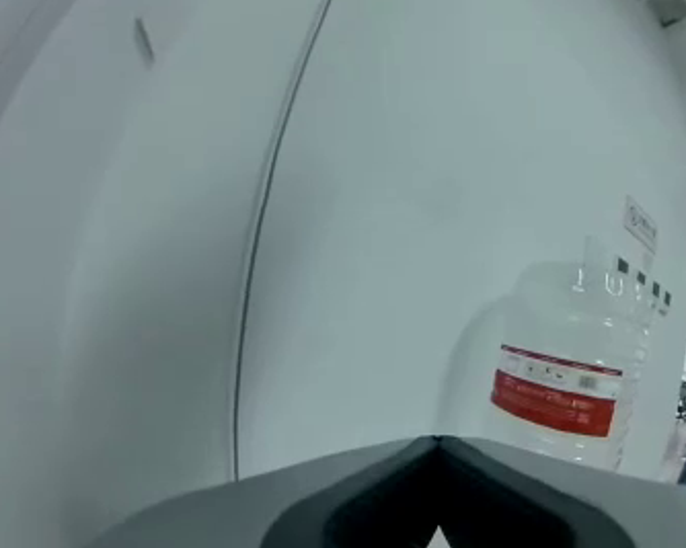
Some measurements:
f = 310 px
Query: Which one is closer to the lens, pixel (220,58) or pixel (459,15), in this image?
Result: pixel (220,58)
Query: Pixel (459,15) to pixel (631,226), how far in metres?
Result: 0.796
Query: Distance between pixel (387,105) and pixel (220,58) please
Report lengths in metres.
Result: 0.286
Query: Report the depth value at pixel (631,226). Report lengths in metres.
Result: 0.685
Query: which one closer to camera, pixel (438,323) or pixel (200,191)?
Result: pixel (200,191)
Query: Give me the range from the camera to pixel (387,105). Report lengths in metres.
Result: 0.515
Query: need distance pixel (200,191) to pixel (321,132)
Report lengths in metres.
Result: 0.202
